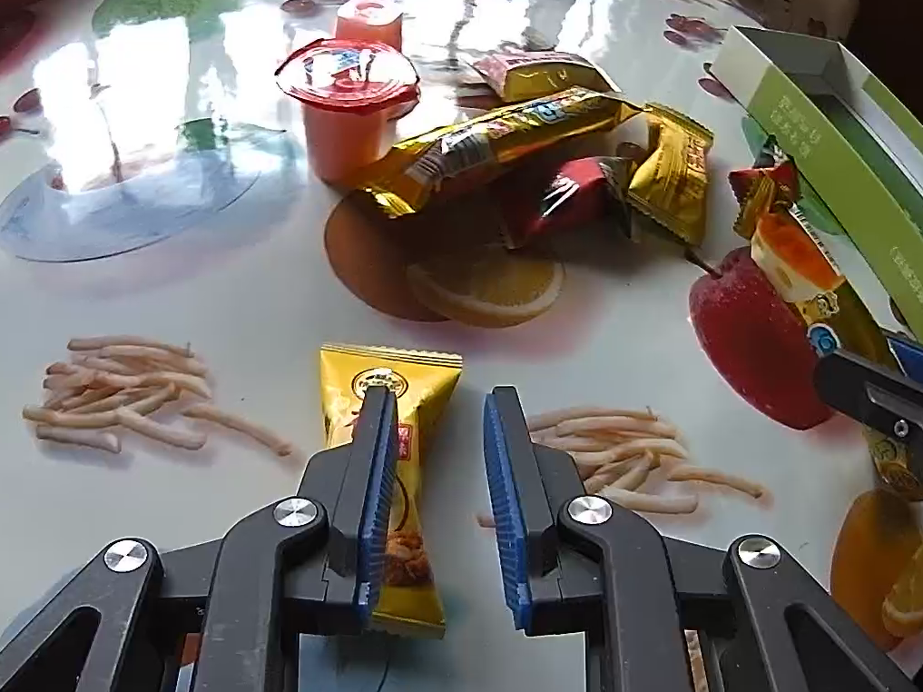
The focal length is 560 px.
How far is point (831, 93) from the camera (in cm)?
33.8
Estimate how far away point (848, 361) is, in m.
0.136
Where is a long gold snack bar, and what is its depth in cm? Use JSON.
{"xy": [451, 159], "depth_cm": 18.5}
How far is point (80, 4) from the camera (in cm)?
26.6
